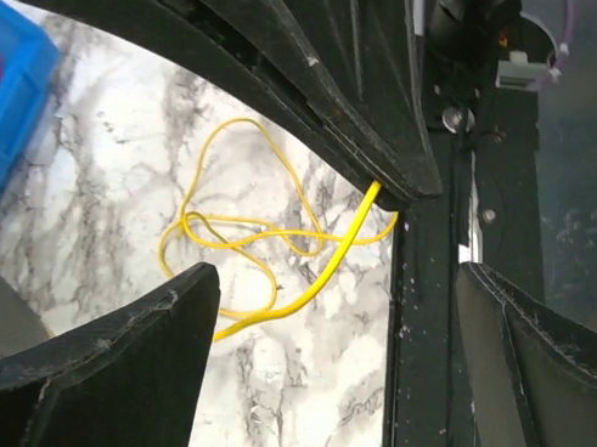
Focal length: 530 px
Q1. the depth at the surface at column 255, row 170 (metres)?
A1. 0.477 metres

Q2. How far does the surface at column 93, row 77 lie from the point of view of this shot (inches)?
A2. 20.3 inches

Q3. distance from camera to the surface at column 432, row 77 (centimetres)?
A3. 49.3 centimetres

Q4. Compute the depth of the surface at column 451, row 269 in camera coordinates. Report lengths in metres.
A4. 0.439 metres

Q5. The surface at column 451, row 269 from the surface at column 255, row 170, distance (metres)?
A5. 0.192 metres

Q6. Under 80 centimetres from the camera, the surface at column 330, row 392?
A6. yes

